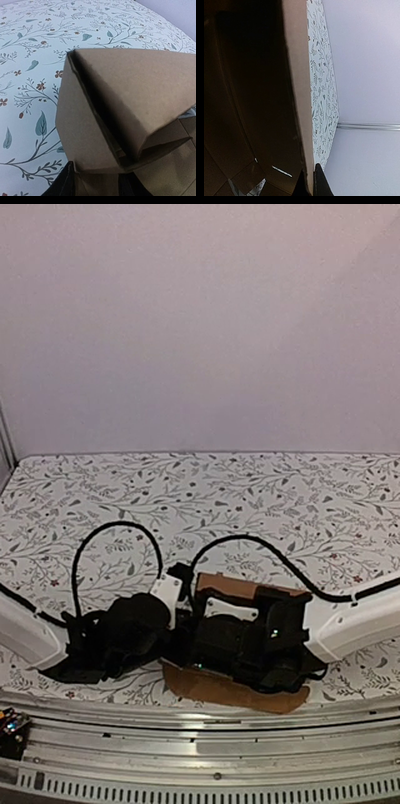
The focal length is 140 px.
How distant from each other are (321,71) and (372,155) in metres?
0.478

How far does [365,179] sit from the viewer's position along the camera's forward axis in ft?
1.609

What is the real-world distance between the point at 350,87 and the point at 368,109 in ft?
0.553

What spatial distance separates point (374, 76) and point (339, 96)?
8.22 inches

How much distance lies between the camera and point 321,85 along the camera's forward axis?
1.509 feet

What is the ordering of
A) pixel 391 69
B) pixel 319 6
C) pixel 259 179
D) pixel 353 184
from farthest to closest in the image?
1. pixel 391 69
2. pixel 353 184
3. pixel 319 6
4. pixel 259 179

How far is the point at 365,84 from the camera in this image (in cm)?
61.6

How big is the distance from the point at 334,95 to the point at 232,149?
56.3 cm

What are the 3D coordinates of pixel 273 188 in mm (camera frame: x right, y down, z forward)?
(-44, 134, 174)

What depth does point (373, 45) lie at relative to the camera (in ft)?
1.644

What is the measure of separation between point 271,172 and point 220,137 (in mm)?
79

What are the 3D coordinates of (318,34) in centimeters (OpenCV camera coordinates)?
(5.1, -20.7, 42.3)

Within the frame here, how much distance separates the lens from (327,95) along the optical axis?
53.0cm

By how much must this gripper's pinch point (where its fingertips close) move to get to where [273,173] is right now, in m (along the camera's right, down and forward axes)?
(-0.044, 0.043, 0.064)

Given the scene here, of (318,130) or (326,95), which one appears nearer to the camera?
(318,130)

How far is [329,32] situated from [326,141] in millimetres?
460

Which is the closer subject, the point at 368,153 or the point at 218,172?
the point at 218,172

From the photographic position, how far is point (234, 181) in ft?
0.450

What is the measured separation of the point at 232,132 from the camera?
137 millimetres

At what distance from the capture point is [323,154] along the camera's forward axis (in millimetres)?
510

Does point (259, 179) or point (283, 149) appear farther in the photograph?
point (259, 179)

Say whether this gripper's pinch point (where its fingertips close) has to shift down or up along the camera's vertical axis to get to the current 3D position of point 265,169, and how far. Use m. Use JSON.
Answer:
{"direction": "down", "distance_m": 0.042}

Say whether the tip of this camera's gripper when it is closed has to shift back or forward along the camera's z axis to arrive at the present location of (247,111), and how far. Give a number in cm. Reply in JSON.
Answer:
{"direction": "forward", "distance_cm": 3.5}

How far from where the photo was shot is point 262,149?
0.474 feet

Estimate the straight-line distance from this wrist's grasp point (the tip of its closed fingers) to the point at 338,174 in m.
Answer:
0.560

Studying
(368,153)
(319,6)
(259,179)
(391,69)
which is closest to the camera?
(259,179)

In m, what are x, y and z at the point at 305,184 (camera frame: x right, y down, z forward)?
(0.002, 0.046, 0.065)
